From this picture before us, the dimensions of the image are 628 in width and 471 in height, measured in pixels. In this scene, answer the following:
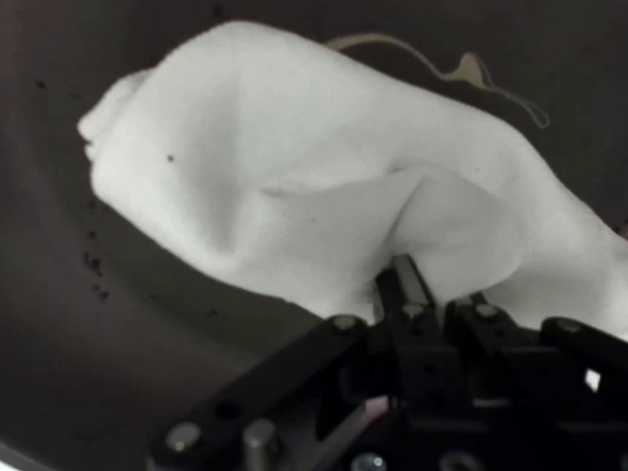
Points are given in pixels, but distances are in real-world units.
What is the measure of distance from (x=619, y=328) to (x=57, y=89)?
19.7 cm

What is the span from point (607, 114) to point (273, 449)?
15.9cm

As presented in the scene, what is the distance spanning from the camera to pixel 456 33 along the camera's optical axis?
15.1 centimetres

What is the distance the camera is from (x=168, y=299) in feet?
0.661

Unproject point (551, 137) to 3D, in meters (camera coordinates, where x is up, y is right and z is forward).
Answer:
(0.036, 0.086, 0.171)

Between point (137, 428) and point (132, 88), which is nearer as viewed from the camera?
point (132, 88)

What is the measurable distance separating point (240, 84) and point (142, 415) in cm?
13.7

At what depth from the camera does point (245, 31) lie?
0.446 ft

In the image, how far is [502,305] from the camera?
0.155 metres

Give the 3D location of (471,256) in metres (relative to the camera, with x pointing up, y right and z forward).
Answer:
(-0.007, 0.050, 0.149)

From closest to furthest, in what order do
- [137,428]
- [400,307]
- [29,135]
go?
[400,307] < [29,135] < [137,428]

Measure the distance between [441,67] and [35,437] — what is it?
189 millimetres

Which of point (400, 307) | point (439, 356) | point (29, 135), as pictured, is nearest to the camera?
point (439, 356)

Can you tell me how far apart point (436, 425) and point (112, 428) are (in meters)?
0.152

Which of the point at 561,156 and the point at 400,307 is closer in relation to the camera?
the point at 400,307

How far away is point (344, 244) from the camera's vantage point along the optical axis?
15.0 cm

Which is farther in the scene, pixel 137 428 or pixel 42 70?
pixel 137 428

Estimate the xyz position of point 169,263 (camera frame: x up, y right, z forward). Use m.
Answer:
(-0.011, -0.057, 0.194)

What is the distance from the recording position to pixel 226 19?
148mm

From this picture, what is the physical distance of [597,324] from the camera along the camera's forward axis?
0.153 meters

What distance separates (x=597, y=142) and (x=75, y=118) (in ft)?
0.600

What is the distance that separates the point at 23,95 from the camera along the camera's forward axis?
15.7 cm

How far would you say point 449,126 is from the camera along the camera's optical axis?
0.145m
